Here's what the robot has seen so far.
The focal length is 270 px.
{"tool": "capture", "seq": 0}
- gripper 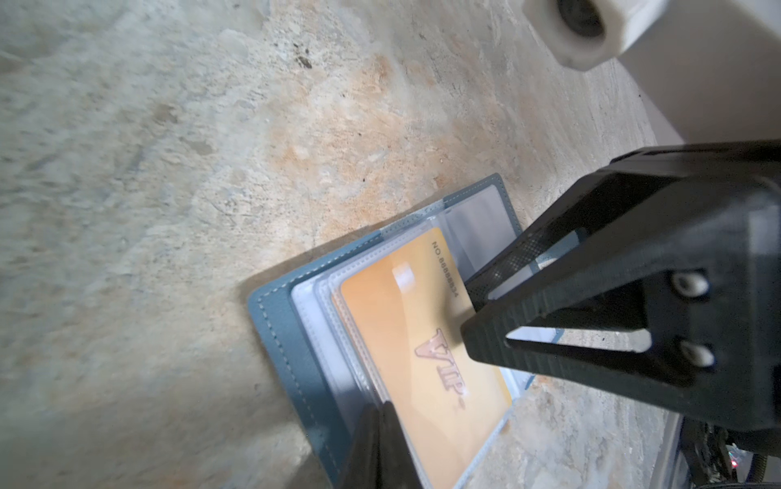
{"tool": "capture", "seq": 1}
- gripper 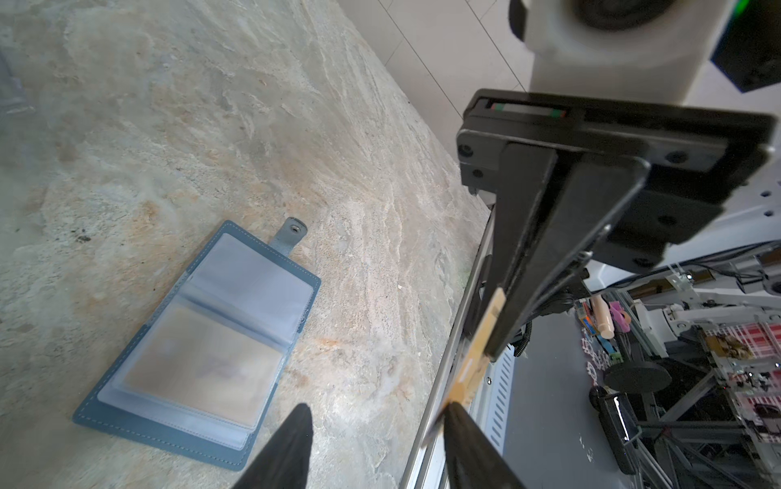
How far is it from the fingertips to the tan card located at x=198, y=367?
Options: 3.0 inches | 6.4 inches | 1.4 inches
6.4 inches

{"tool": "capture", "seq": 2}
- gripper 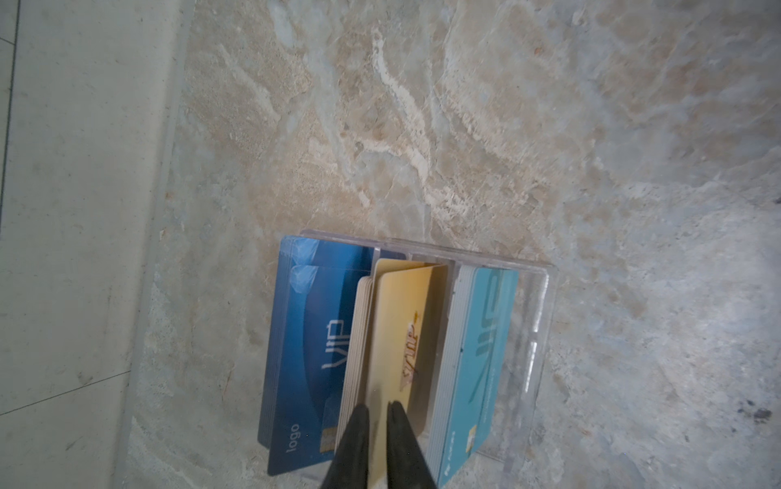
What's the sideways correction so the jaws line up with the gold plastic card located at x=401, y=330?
0.4 inches right

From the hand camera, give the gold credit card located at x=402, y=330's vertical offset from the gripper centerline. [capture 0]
0.8 inches up

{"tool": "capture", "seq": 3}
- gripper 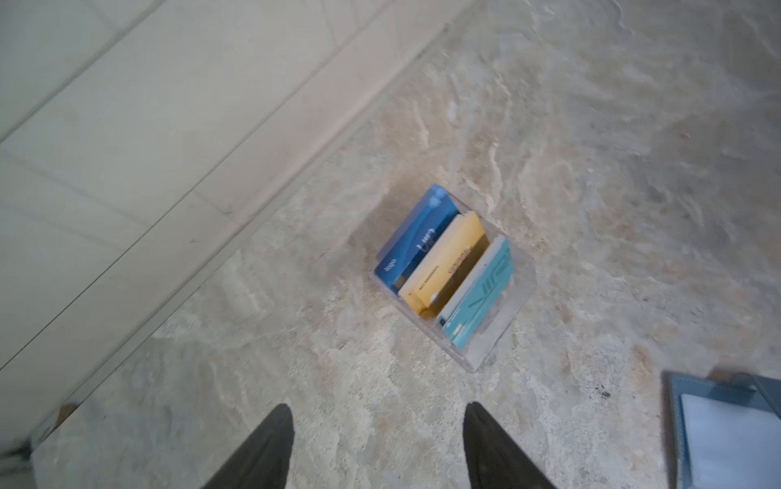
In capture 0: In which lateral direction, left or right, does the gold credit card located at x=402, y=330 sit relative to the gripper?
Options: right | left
right

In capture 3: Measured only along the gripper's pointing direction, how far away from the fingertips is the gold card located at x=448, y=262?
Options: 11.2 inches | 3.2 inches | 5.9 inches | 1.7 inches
5.9 inches

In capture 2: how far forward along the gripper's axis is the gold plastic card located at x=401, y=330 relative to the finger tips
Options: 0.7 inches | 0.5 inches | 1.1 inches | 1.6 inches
1.1 inches

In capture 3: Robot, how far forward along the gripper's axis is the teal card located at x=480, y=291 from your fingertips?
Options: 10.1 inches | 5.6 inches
5.6 inches

